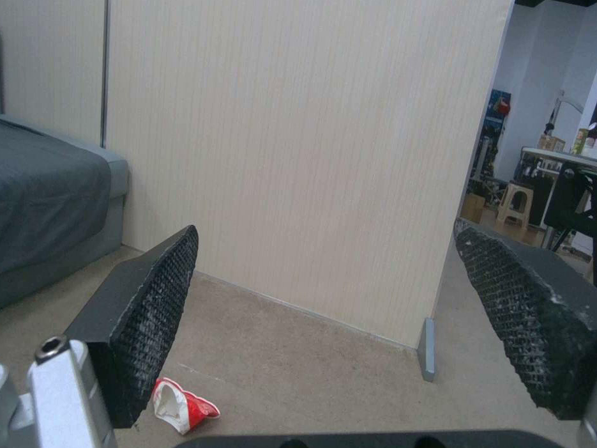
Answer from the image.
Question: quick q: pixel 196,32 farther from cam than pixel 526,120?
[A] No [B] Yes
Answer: A

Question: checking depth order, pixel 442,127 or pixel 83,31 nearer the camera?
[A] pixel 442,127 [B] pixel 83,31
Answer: A

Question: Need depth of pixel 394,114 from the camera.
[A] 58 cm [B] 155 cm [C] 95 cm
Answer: C

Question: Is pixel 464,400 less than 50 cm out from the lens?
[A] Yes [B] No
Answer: B

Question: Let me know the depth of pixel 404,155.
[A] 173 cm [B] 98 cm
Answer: B

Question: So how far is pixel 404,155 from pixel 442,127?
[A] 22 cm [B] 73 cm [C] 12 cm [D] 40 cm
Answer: C

